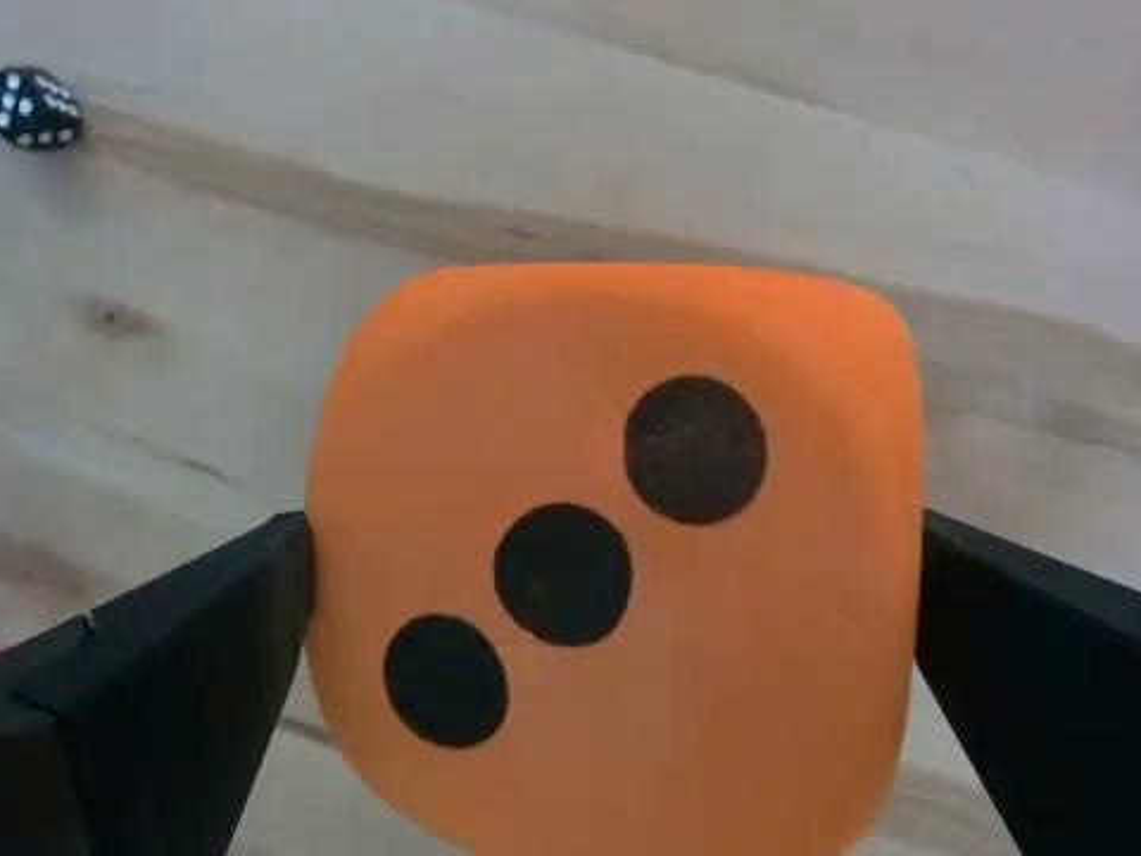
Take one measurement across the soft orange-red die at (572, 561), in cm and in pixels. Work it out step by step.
Actual size ≈ 7.5 cm
Opposite edges: (319, 561), (916, 561)
Size in pixels = 916 - 319 = 597 px
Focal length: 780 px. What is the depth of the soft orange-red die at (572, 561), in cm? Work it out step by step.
Distance = focal length * actual size / size in pixels = 780 * 7.5 / 597 = 9.8 cm
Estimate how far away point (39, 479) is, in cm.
19.2
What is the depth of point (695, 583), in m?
0.09
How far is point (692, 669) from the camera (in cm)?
9.4
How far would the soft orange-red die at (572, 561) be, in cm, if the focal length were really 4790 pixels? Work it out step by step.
Distance = focal length * actual size / size in pixels = 4790 * 7.5 / 597 = 60.2 cm
